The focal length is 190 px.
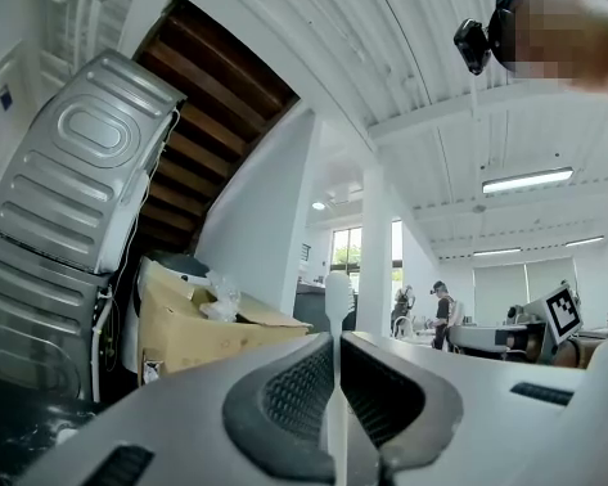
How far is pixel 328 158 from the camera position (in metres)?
2.235

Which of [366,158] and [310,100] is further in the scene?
[366,158]

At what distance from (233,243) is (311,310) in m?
0.860

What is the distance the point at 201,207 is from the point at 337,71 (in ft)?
6.184

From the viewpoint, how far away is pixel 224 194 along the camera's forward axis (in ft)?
7.331

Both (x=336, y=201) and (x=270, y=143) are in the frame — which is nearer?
(x=270, y=143)

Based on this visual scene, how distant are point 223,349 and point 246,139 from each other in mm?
1774

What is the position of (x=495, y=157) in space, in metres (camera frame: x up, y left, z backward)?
(1.070, -2.314, -1.589)

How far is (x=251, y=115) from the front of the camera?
1.510m

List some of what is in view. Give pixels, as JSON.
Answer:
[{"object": "white toothbrush", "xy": [337, 354]}]

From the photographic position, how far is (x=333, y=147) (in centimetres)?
203.1

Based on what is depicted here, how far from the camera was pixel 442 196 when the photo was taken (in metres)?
2.563

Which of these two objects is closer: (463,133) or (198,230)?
(463,133)

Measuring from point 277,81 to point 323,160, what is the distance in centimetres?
108.1

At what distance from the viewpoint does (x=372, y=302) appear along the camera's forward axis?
5.093 feet

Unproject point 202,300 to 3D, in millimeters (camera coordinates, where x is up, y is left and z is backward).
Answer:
(-302, 544, -972)

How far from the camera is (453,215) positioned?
269.0cm

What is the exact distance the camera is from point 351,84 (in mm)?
1371
